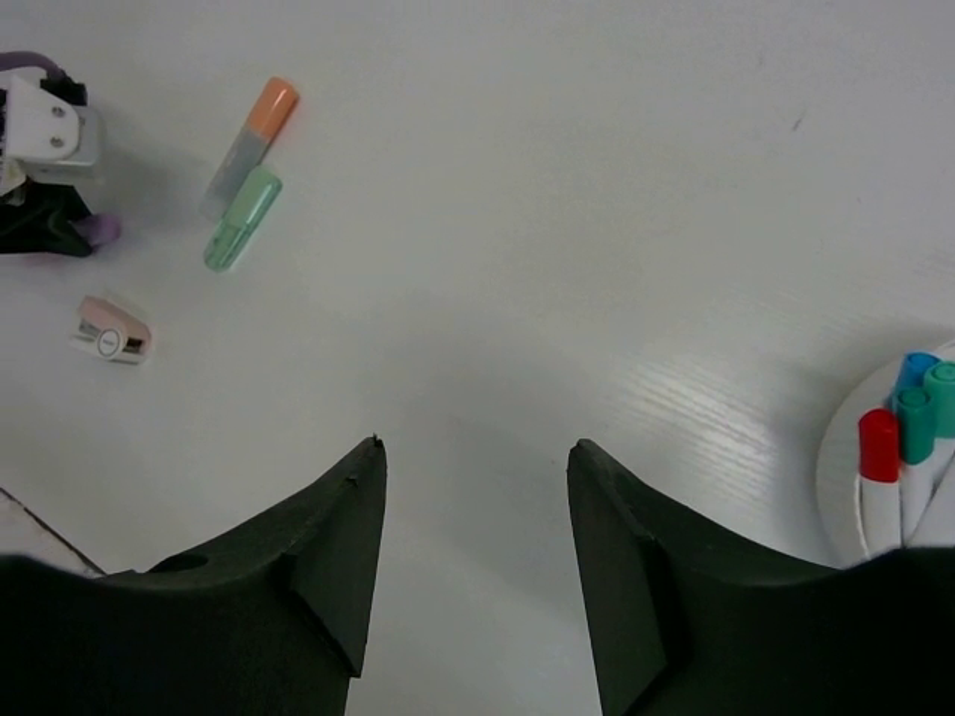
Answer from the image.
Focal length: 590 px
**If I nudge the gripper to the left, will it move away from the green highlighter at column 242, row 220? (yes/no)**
no

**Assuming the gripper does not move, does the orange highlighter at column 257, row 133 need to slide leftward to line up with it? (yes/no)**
no

